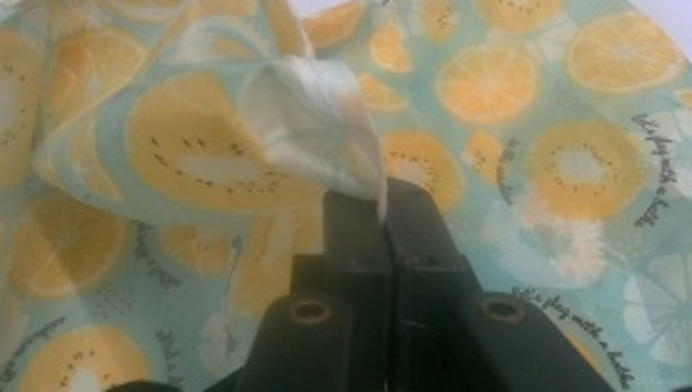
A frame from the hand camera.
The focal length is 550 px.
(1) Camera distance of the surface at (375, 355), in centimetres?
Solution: 8.1 centimeters.
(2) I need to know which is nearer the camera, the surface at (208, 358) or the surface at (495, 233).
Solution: The surface at (208, 358).
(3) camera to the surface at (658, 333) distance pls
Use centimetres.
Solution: 19.4 centimeters.
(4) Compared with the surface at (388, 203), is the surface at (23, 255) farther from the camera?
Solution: Yes.
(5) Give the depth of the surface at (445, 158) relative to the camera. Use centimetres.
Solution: 24.0 centimeters.
